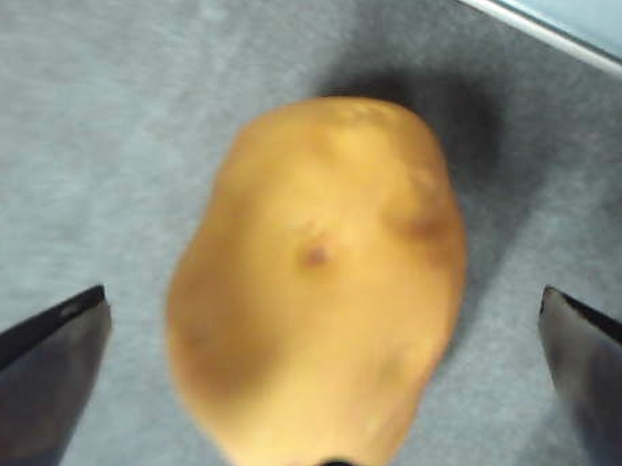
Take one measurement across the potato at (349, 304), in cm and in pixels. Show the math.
Physical span ≈ 5.6 cm
Edge pixels: (195, 235), (444, 346)
Span in the image = sqrt((444 - 195)^2 + (346 - 235)^2) = 273 px
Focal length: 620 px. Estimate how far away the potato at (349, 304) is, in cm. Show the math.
Distance = focal length * physical span / span in the image = 620 * 5.6 / 273 = 12.7 cm
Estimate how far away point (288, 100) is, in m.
0.171
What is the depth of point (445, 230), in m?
0.123
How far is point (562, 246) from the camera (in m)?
0.162
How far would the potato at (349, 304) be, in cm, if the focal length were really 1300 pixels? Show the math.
Distance = focal length * physical span / span in the image = 1300 * 5.6 / 273 = 26.7 cm
